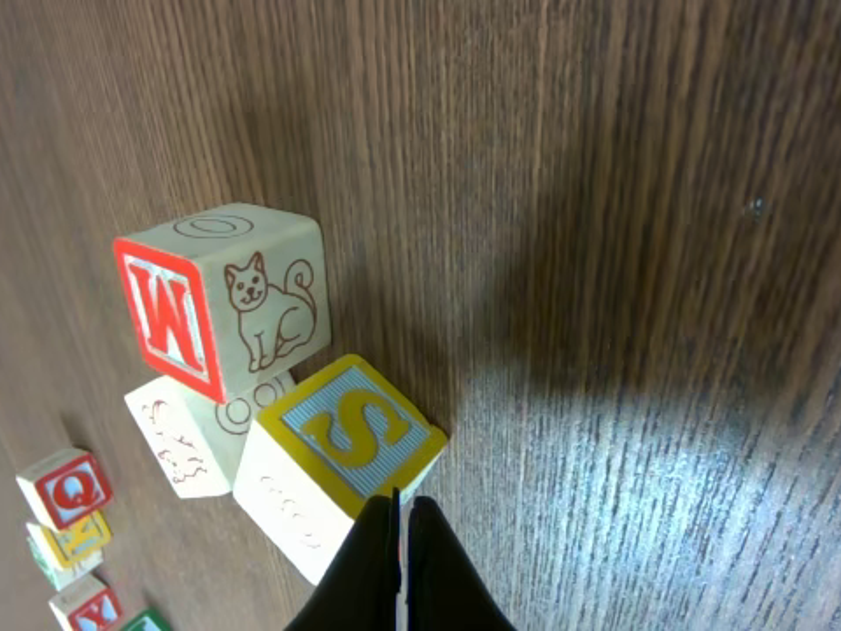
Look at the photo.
Could you estimate how far the yellow block located at x=351, y=430 is from the camera?

4.4 inches

Before the grasp: does the cat-picture block located at x=223, y=270 fit within a 0.7 inches grip aperture? (yes/no)

No

How do the cat-picture block located at x=223, y=270 and the white cat block located at x=191, y=426 compare, which is closer to the camera?

The cat-picture block

